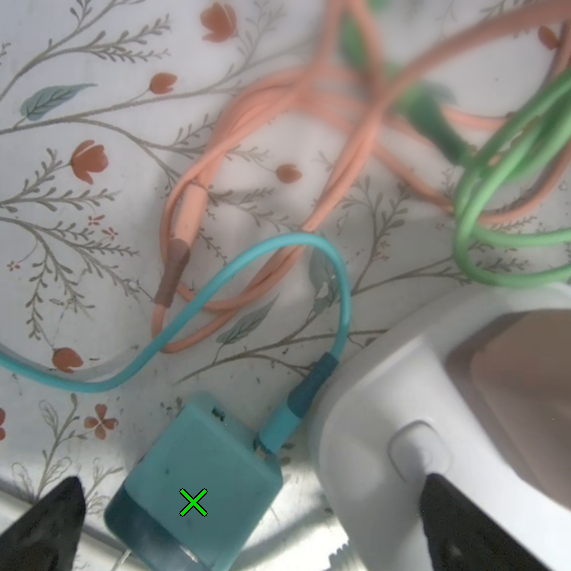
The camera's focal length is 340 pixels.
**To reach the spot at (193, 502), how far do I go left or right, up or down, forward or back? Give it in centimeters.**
left: 1.7, down: 1.0 and forward: 0.6

